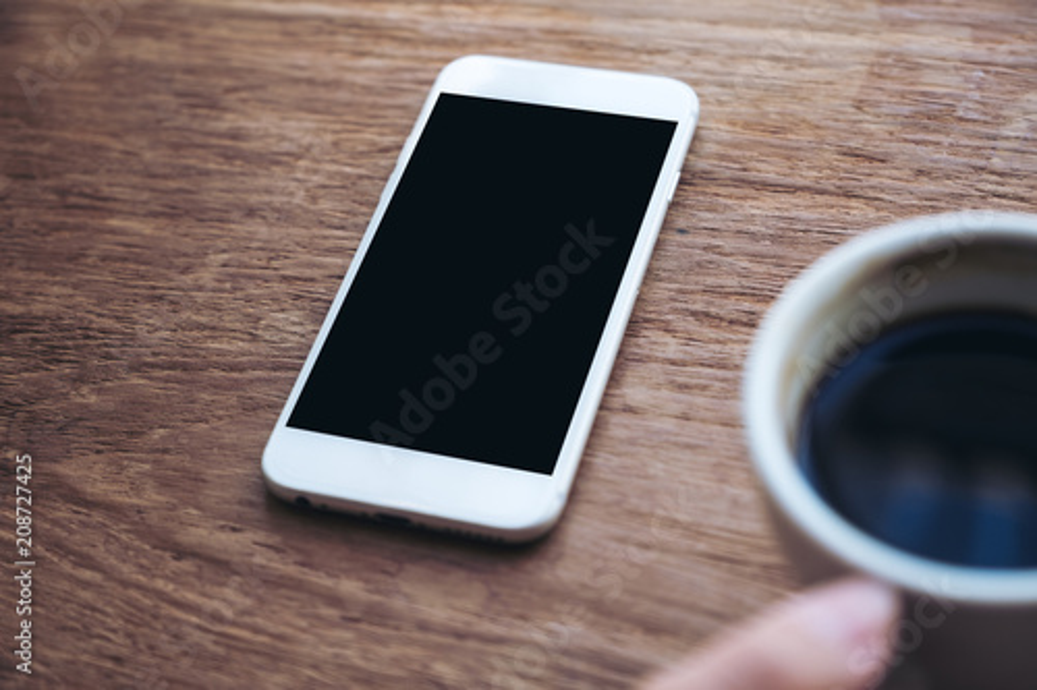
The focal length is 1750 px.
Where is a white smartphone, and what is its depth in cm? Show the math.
Pixel: (488, 301)
Edges: (372, 516), (608, 73)
Span in pixels = √((608 − 372)² + (516 − 73)²) = 502 px
Real span ≈ 11.8 cm
Depth = focal length × real span ÷ span in pixels = 1750 × 11.8 ÷ 502 = 41.1 cm
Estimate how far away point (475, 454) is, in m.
0.39
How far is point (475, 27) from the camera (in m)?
0.48
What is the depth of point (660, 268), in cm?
41.4
